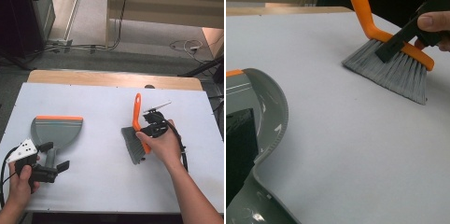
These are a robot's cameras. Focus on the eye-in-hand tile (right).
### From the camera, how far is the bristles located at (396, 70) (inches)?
12.5 inches

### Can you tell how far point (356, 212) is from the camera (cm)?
15.6 centimetres

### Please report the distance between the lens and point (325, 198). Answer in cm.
15.8 centimetres

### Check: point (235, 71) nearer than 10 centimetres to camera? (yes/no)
No

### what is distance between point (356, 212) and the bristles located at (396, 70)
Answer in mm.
229 millimetres

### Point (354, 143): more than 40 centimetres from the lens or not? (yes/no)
No

